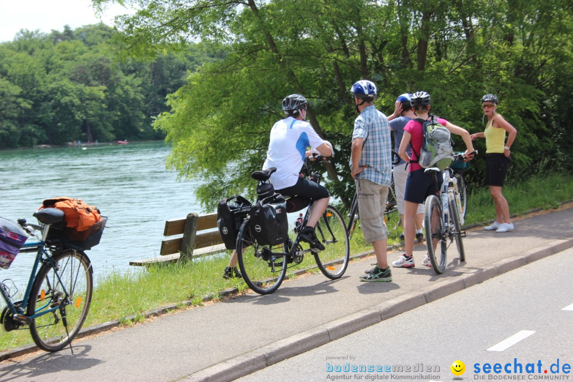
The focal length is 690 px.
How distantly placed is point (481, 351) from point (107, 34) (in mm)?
13473

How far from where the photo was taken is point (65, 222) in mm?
5246

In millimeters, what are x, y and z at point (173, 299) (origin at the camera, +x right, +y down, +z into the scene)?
(-1062, 1017, 6516)

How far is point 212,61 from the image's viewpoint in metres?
16.5

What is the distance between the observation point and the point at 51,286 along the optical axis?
5238 millimetres

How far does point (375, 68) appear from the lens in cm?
1563

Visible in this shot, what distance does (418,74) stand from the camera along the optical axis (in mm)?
14062

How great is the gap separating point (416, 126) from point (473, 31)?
25.0 ft

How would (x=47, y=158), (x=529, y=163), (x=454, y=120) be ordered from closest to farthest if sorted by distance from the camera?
1. (x=454, y=120)
2. (x=529, y=163)
3. (x=47, y=158)

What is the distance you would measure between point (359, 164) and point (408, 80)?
7.41 m

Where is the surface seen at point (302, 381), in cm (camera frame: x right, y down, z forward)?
(11, 125, 456)

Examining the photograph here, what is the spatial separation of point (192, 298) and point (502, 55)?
37.2 feet

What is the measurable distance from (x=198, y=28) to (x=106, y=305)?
1032cm

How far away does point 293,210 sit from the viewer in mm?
7293

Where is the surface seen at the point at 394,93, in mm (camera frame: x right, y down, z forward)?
(2224, -2018, 14312)

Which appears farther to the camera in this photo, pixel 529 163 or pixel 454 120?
pixel 529 163

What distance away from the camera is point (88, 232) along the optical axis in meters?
5.31

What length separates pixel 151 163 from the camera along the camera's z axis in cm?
5338

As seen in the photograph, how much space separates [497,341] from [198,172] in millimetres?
13888

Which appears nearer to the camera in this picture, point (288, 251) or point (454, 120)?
point (288, 251)

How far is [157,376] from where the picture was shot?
177 inches

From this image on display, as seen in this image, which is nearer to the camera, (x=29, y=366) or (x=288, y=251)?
(x=29, y=366)

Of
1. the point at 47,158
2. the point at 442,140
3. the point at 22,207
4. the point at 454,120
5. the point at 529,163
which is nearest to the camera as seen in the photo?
the point at 442,140
